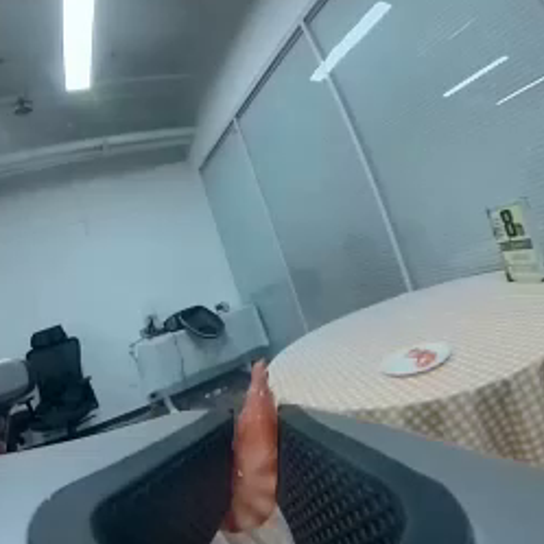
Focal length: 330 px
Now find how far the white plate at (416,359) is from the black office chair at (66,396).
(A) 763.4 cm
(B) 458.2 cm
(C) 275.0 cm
C
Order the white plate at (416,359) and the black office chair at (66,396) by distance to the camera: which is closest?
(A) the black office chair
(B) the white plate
B
